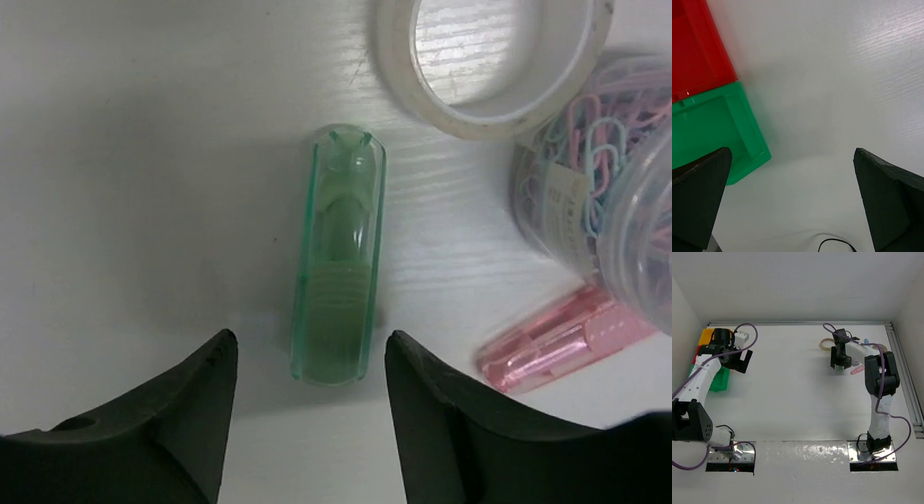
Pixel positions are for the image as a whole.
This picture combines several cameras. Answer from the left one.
Find the left/right offset of the pink capsule at (554, 340) relative to the tips of the gripper. I need it in centimetres. Tell me briefly.
It's 9.1 cm to the right.
Follow the gripper's pointing line: does it get within 1.4 cm of the green capsule at (340, 255)?
No.
Along the approach axis only, how far from the fingertips to the green capsule at (340, 255)? I need it in centimetres. Tell me briefly.
About 1.5 cm along the axis.
The pink capsule at (554, 340) — how far ahead of the fingertips along the approach axis? I need it in centimetres. Tell me briefly.
The pink capsule at (554, 340): 0.7 cm.
